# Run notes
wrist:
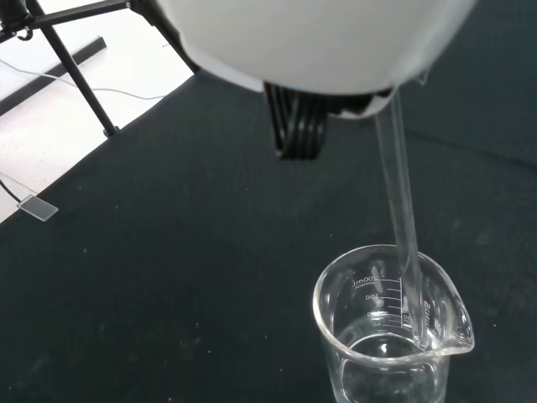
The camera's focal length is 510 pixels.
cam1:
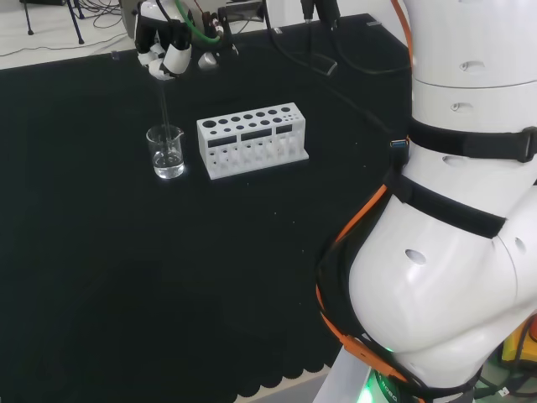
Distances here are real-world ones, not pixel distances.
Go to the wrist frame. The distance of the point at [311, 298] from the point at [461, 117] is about 23.8 cm.
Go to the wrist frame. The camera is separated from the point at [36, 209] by 50.1 cm.
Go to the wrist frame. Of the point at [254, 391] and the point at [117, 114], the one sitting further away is the point at [117, 114].
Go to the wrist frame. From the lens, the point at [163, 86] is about 205.2 cm away.
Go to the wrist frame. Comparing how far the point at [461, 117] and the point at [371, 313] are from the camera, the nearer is the point at [371, 313].
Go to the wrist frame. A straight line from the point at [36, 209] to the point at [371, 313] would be 35.4 cm long.
